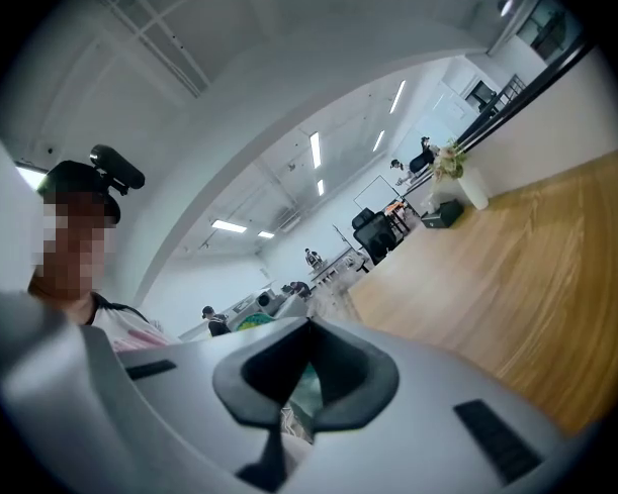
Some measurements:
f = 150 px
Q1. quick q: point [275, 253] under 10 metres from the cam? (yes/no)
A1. Yes

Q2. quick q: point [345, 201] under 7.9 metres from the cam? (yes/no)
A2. Yes

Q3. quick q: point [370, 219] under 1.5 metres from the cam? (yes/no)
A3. No

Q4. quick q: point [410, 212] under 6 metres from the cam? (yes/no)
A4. Yes

